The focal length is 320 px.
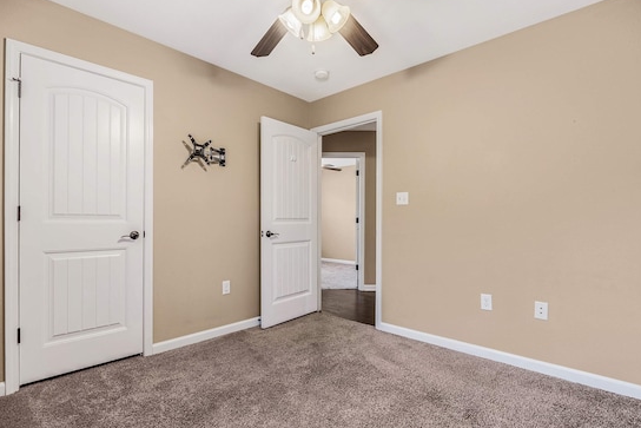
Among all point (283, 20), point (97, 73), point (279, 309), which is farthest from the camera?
point (279, 309)

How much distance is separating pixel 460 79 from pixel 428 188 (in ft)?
2.92

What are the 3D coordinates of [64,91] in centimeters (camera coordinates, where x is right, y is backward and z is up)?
(-167, -203, 79)

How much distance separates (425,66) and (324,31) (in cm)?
132

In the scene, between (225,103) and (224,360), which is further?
(225,103)

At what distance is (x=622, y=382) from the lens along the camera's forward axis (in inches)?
78.4

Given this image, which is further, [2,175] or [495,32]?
[495,32]

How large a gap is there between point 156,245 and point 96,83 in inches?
47.8

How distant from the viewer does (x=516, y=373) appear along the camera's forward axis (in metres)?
2.23

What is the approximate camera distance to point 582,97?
215cm

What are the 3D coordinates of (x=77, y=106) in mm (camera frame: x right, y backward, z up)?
(-1618, -2079, 711)

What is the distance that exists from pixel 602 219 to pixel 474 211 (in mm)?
738

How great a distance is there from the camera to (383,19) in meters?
2.21

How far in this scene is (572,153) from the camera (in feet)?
7.16

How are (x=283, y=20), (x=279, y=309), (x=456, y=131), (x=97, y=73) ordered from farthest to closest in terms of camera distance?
(x=279, y=309) > (x=456, y=131) > (x=97, y=73) > (x=283, y=20)

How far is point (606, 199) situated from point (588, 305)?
673mm

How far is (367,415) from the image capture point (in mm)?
1697

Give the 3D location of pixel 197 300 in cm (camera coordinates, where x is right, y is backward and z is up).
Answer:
(-105, -269, -73)

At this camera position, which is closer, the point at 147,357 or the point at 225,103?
the point at 147,357

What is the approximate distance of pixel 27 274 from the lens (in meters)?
1.89

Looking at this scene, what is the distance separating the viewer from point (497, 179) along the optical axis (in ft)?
8.10

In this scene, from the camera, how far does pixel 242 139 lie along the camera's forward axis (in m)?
3.06

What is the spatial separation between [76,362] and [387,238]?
8.40 feet
